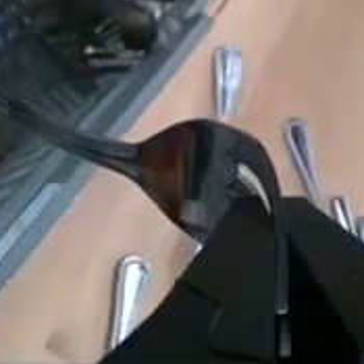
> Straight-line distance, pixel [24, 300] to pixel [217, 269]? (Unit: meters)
0.327 m
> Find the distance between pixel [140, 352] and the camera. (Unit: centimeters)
6.3 cm
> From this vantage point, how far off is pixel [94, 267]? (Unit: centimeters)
40.8 cm
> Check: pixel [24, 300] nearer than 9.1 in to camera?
No
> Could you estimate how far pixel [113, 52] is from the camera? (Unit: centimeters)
25.0 cm
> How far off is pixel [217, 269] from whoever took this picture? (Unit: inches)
3.1 in
